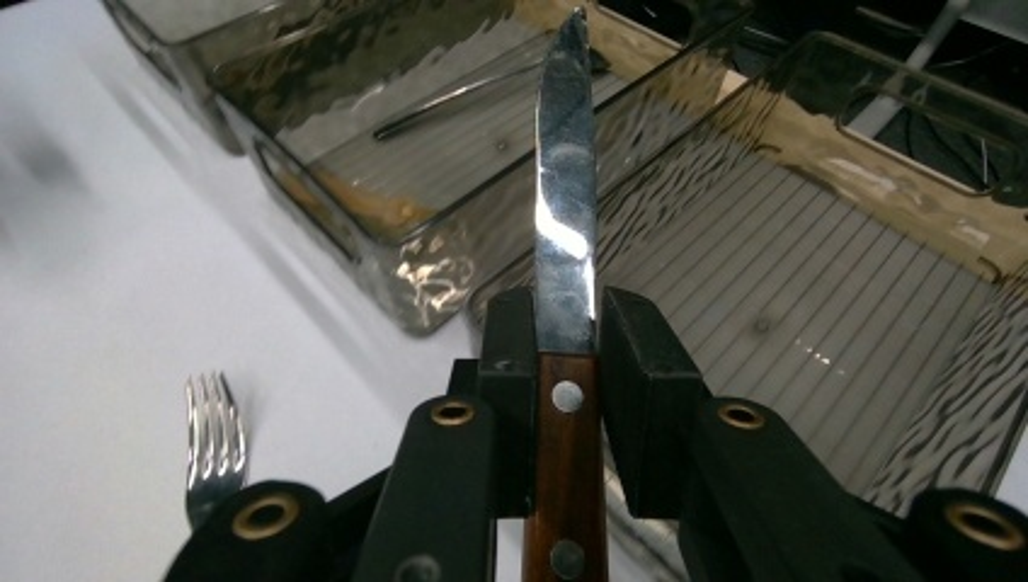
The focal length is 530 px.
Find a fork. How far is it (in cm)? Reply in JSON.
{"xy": [216, 471], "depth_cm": 22.4}
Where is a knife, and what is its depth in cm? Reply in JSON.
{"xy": [566, 525], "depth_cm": 7.9}
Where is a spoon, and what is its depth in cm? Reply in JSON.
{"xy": [406, 117], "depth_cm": 35.2}
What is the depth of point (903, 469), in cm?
20.5
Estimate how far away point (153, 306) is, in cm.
27.3
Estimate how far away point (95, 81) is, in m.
0.382
